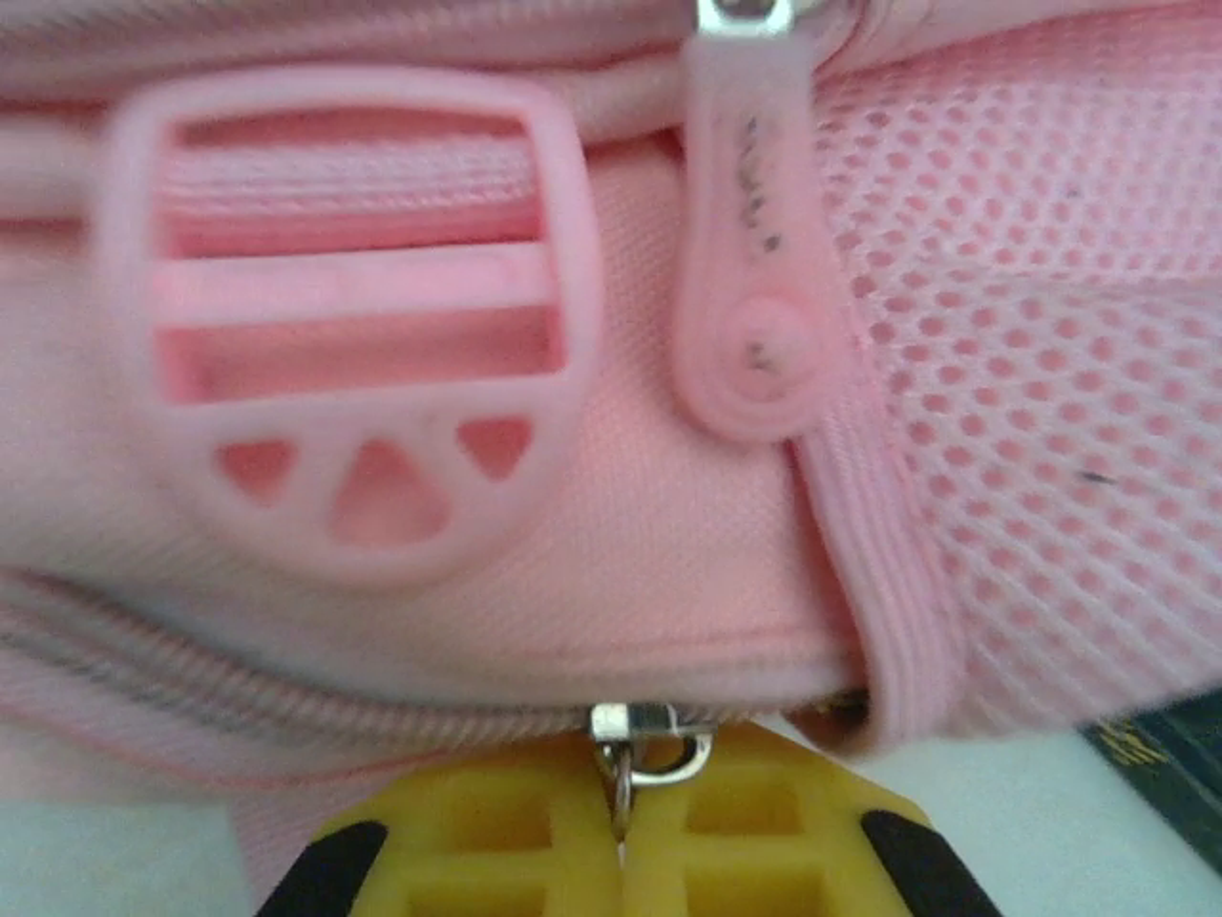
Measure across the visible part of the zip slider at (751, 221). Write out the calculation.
Actual size ≈ 1.3 cm
Edge pixels: (688, 221), (823, 221)
Size in pixels = 823 - 688 = 135 px
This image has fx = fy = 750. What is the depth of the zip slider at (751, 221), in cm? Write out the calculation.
Distance = focal length * actual size / size in pixels = 750 * 1.3 / 135 = 7.2 cm
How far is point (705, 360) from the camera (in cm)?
6.8
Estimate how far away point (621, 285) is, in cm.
7.1
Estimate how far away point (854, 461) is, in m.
0.070
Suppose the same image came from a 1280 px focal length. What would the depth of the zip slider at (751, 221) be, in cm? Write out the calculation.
Distance = focal length * actual size / size in pixels = 1280 * 1.3 / 135 = 12.3 cm
